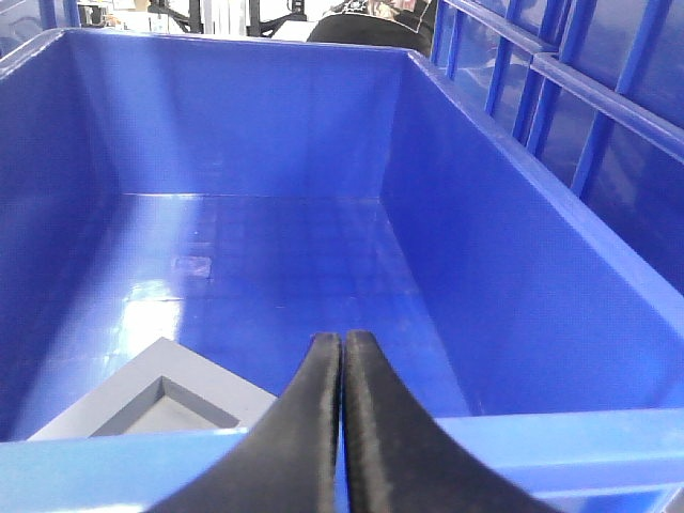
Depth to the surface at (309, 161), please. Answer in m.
Roughly 0.583m.
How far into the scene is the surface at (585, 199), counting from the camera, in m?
Somewhere near 0.516m.
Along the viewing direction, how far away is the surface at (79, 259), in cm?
Maybe 47.1cm.
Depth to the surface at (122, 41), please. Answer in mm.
494mm from the camera.
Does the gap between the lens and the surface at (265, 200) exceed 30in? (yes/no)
No
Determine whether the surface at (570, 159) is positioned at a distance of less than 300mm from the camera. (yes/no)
No
